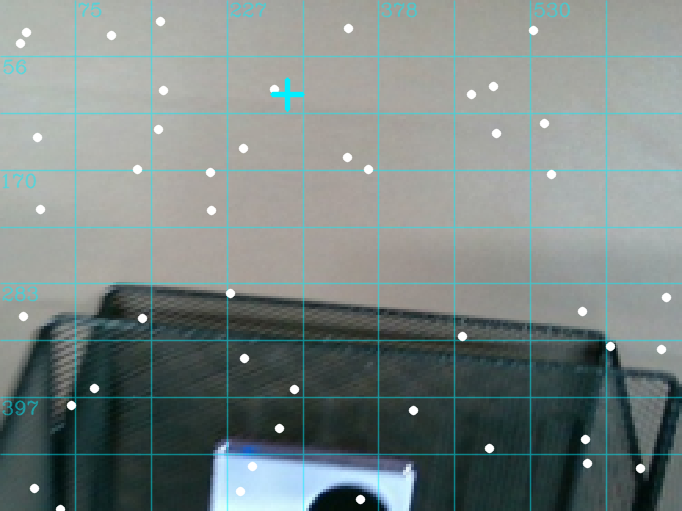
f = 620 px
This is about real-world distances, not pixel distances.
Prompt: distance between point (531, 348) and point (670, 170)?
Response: 0.102 meters

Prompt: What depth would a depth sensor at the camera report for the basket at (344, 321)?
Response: 0.296 meters

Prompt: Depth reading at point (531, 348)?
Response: 0.303 meters

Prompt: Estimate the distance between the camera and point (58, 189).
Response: 0.282 meters

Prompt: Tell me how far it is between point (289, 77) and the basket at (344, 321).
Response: 0.115 meters

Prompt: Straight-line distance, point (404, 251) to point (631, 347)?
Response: 0.121 meters

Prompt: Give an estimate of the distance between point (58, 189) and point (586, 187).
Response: 0.245 meters

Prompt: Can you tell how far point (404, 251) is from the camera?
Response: 0.297 meters

